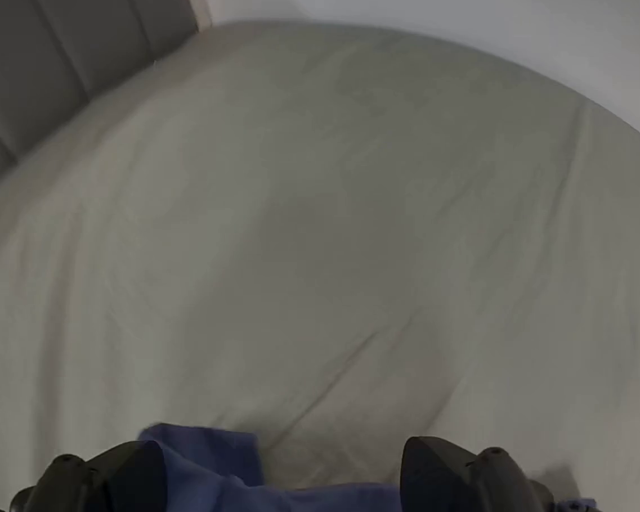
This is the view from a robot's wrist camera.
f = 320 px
Operator: what is distance of the spot at pixel (527, 215) to the camera
Robot: 19.8 cm
Operator: From the camera, how far is the spot at pixel (551, 305)?
Robot: 15.8 cm
Operator: Give me the direct distance from the spot at pixel (41, 158) to the spot at pixel (551, 305).
Robot: 53.7 cm
Operator: The spot at pixel (41, 158) and the spot at pixel (291, 468): which one is nearer to the camera?
Robot: The spot at pixel (291, 468)
Operator: What is the distance between the camera and the spot at pixel (73, 407)?
Robot: 12.3 cm
Operator: The spot at pixel (366, 304) — depth?
Robot: 16.0 cm
Operator: Depth reading at the spot at pixel (95, 420)?
Robot: 12.0 cm
Operator: Compute the norm of the vector from the spot at pixel (527, 215) to the spot at pixel (73, 407).
Robot: 30.9 cm
